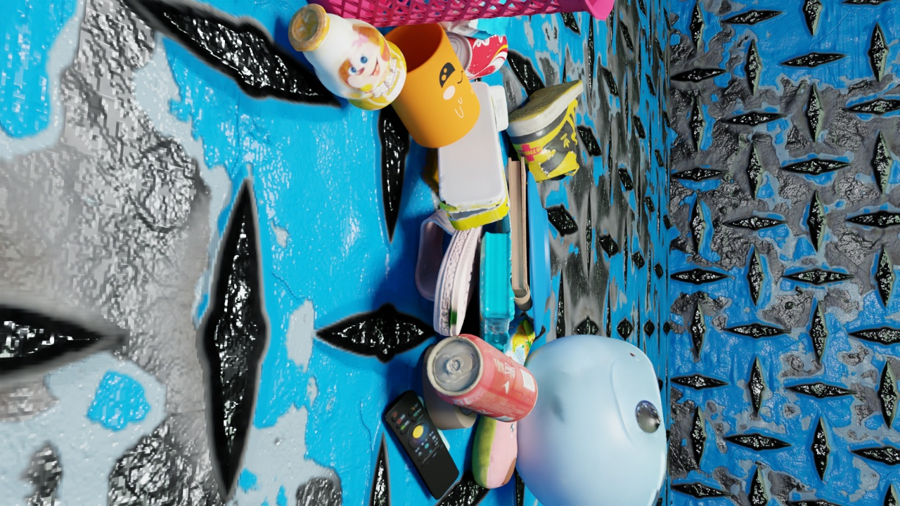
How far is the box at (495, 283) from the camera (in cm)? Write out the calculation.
Edge pixels: (497, 222), (501, 351)
Physical span ≈ 14.9 cm
Span in the image = √((501 - 497)² + (351 - 222)²) = 129 px
Focal length ≈ 650 px
Depth = focal length × physical span / span in the image = 650 × 14.9 / 129 = 75.1 cm
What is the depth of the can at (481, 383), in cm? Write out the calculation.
Edge pixels: (427, 358), (537, 395)
Physical span ≈ 11.8 cm
Span in the image = √((537 - 427)² + (395 - 358)²) = 116 px
Depth = focal length × physical span / span in the image = 650 × 11.8 / 116 = 66.1 cm
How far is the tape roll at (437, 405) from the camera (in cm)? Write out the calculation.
Edge pixels: (426, 349), (471, 426)
Physical span ≈ 9.8 cm
Span in the image = √((471 - 426)² + (426 - 349)²) = 89 px
Depth = focal length × physical span / span in the image = 650 × 9.8 / 89 = 71.6 cm
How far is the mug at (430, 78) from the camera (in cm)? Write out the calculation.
Edge pixels: (397, 27), (453, 142)
Physical span ≈ 12.7 cm
Span in the image = √((453 - 397)² + (142 - 27)²) = 128 px
Depth = focal length × physical span / span in the image = 650 × 12.7 / 128 = 64.5 cm
